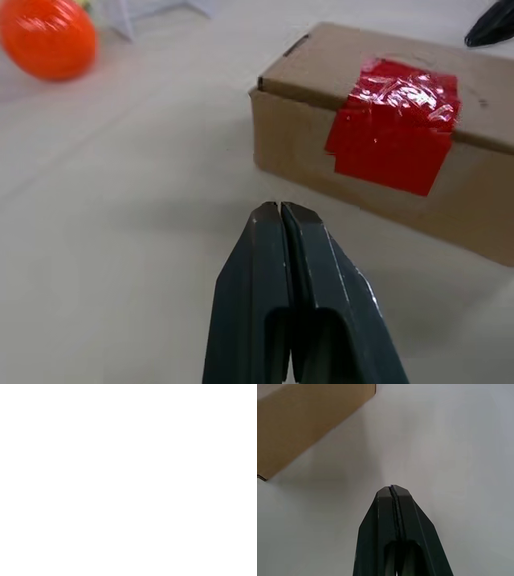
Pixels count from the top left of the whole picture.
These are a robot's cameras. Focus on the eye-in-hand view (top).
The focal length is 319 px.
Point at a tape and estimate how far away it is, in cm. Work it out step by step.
Position in the image: (394, 123)
Edge pixels: (339, 108), (451, 139)
Apparent size = sqrt((451 - 339)^2 + (139 - 108)^2) = 116 px
Real size: about 4.7 cm
Distance = focal length * real size / apparent size = 319 * 4.7 / 116 = 12.9 cm
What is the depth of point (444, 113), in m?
0.132
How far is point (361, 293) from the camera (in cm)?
6.1
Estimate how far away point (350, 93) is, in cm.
14.4
